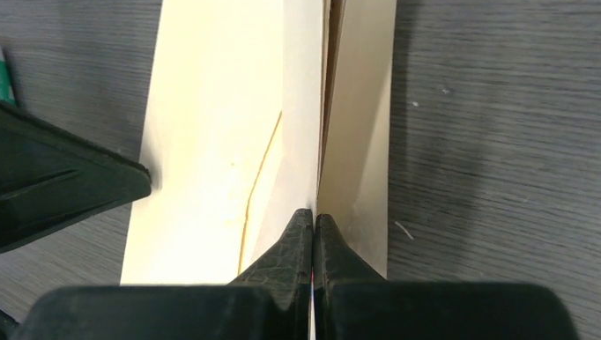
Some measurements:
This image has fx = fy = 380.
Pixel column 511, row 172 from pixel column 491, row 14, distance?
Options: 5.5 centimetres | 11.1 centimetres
5.5 centimetres
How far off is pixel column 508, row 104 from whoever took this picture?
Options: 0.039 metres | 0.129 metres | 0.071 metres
0.129 metres
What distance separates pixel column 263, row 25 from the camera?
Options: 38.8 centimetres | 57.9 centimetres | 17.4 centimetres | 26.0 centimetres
17.4 centimetres
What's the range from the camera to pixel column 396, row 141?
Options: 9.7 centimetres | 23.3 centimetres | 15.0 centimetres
15.0 centimetres
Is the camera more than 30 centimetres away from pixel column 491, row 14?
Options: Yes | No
No
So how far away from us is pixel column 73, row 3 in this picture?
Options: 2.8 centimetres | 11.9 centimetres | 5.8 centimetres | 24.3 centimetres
24.3 centimetres
